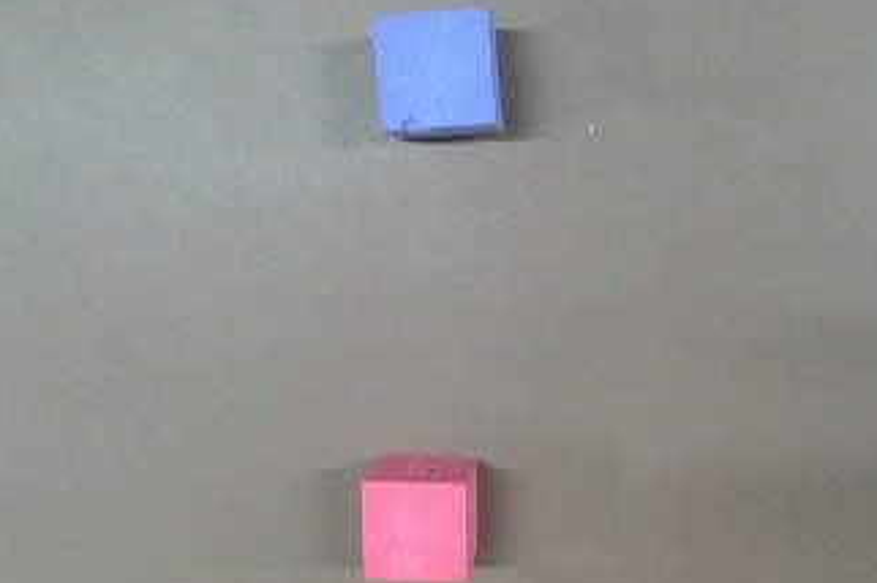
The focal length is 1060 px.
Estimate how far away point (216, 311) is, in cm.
63.9
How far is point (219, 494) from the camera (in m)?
0.661
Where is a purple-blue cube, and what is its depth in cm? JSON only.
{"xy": [437, 61], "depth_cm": 54.8}
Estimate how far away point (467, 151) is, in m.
0.614
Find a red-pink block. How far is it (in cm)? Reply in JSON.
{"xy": [418, 499], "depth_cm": 59.4}
